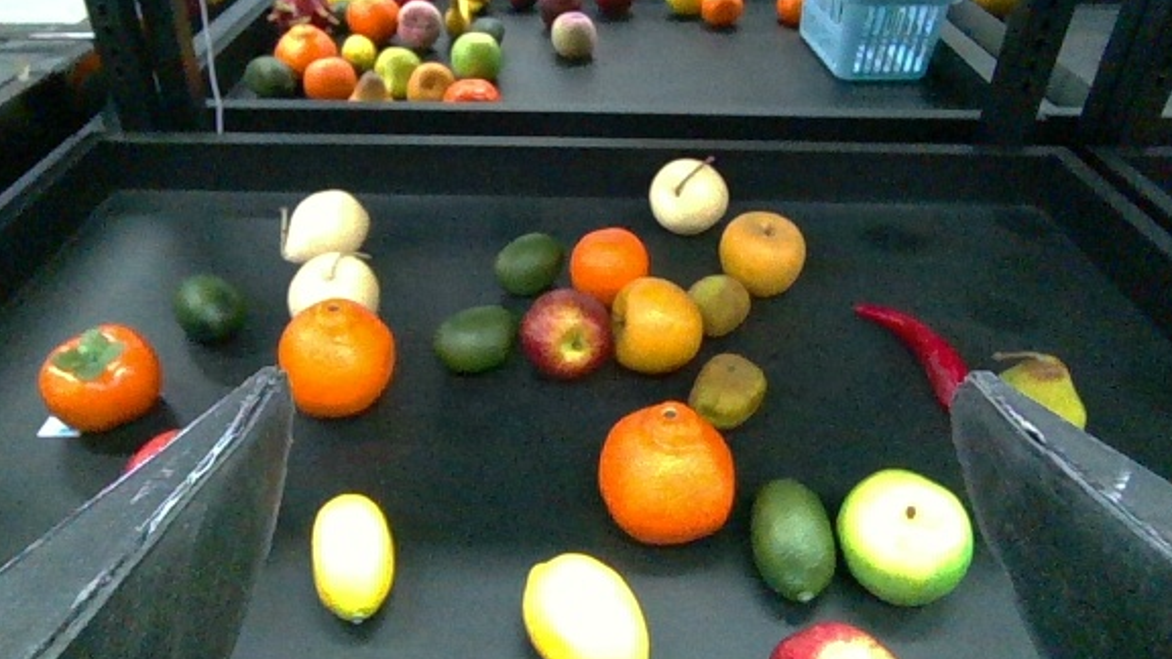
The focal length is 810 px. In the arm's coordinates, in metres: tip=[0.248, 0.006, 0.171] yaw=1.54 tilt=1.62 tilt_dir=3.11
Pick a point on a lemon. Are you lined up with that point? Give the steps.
Lemon: at (589, 621)
Where the gripper would land if lowered straight down: below the image
Error right in the image: about 0.006 m
Error up in the image: about 0.244 m
Image right, in the arm's axes = (cos(yaw), sin(yaw)) = (cos(1.54), sin(1.54)) = (0.031, 1.000)
Image up, in the arm's axes = (-sin(yaw), cos(yaw)) = (-1.000, 0.031)
Move = error right * image right + error up * image up = 0.006 * (0.031, 1.000) + 0.244 * (-1.000, 0.031) = (-0.244, 0.014) m
Target = tip + move = (0.248, 0.006) + (-0.244, 0.014) = (0.004, 0.020) m
Distance to move = sqrt((-0.244)^2 + 0.014^2) = 0.244 m
Lined up (within 0.02 m)? 0.244 >= 0.02, so no
